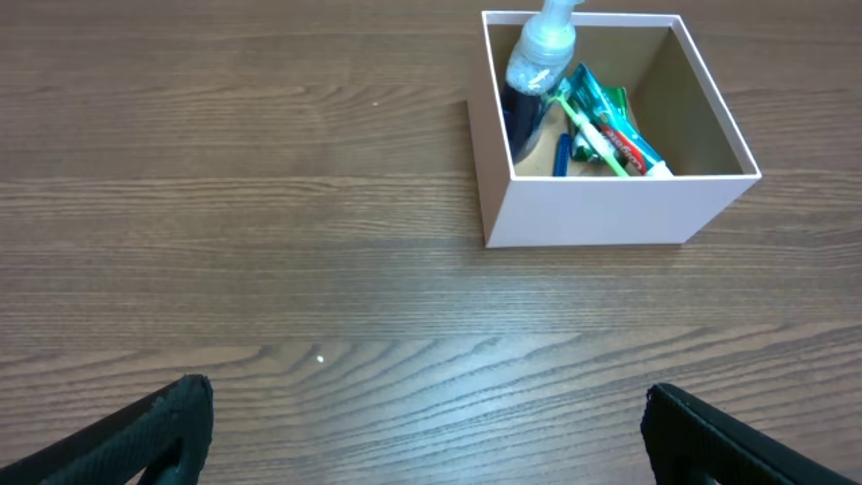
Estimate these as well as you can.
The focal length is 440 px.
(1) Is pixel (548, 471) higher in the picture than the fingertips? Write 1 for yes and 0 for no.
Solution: 0
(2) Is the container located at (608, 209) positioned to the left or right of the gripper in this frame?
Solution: right
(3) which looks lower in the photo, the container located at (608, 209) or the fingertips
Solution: the fingertips
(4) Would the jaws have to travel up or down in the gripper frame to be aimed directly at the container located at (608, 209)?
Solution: down
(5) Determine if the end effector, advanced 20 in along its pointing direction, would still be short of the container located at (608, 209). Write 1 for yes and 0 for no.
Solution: 0
